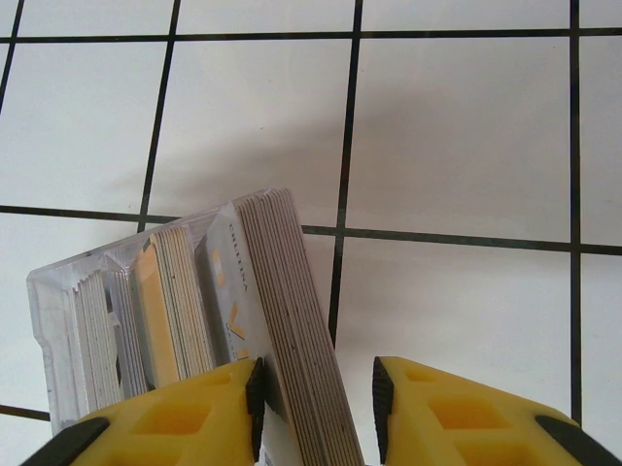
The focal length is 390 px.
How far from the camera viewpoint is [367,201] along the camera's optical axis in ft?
0.580

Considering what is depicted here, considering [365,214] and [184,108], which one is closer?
[365,214]

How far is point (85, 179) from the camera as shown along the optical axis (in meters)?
0.201

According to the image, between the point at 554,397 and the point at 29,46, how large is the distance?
0.321m

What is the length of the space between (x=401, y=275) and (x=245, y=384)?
0.358 feet

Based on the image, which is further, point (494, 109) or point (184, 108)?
point (184, 108)

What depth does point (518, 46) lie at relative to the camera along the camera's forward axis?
17.7 centimetres

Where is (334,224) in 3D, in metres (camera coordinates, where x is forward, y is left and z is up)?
(0.177, -0.011, 0.006)

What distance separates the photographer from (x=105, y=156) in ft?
0.660

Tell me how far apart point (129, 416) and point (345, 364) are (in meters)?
0.116

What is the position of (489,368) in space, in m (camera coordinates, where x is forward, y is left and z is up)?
(0.159, -0.074, -0.055)

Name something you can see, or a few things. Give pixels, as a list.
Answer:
- yellow-orange card (155,311)
- clear case (58,320)

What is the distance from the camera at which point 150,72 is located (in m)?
0.205

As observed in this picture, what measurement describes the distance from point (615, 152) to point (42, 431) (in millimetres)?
292

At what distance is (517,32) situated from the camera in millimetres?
178

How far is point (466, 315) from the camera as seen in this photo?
0.163m

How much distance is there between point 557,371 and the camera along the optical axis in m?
0.155

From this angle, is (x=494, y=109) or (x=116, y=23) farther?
(x=116, y=23)
